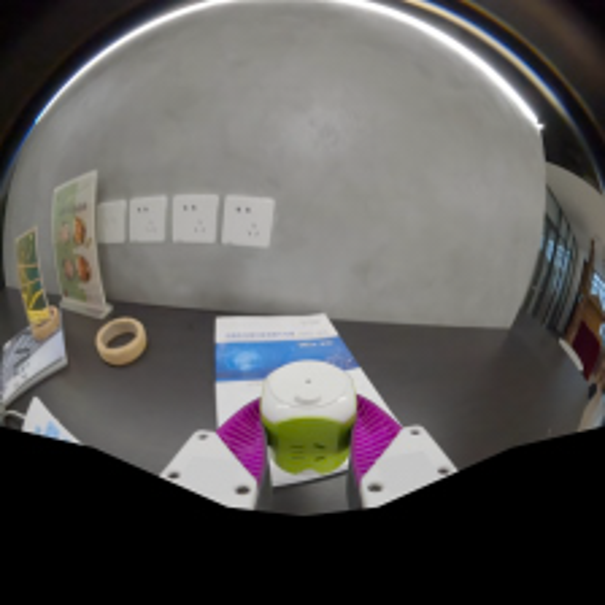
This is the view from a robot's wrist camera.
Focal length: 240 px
I want to know how far the point at (311, 171) is from the camera. Measure in m. Roughly is fine.

approx. 0.37 m

Estimate how far from the lens the point at (392, 349) is. Measure in m. Roughly is fine.

approx. 0.45 m

Can you tell if the point at (349, 263) is more than 0.2 m away from the camera?

yes

Is the point at (168, 417) or the point at (244, 341) the nearer one?

the point at (168, 417)

The point at (428, 465) and the point at (382, 212): which is further from the camera?

the point at (382, 212)

If you stretched a string from the point at (168, 417) straight to the point at (428, 465), how long would it be in m? Roughly is fine.

approx. 0.29 m

